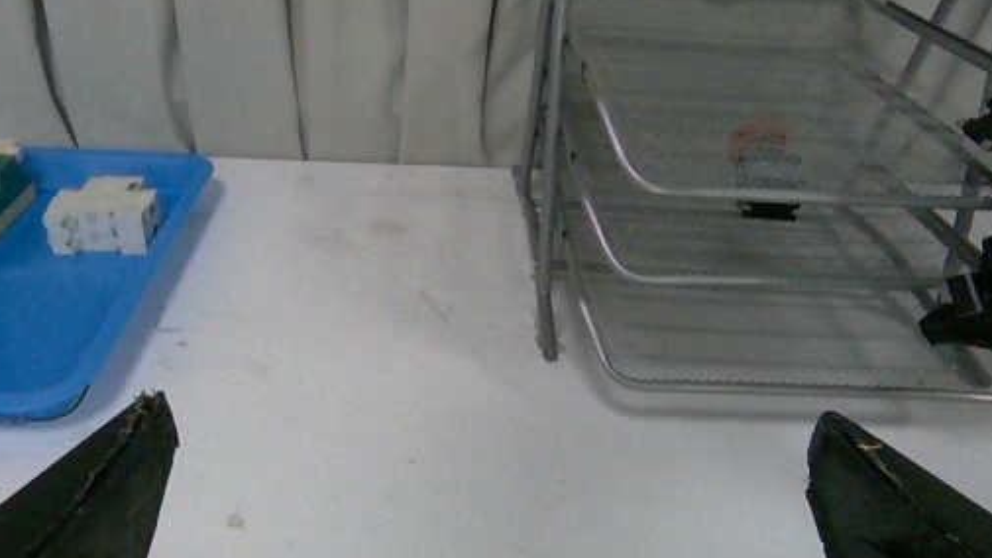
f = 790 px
**Question:** fingers to the rack near column 556, row 150 how far
Measure in inches.
**Answer:** 17.3 inches

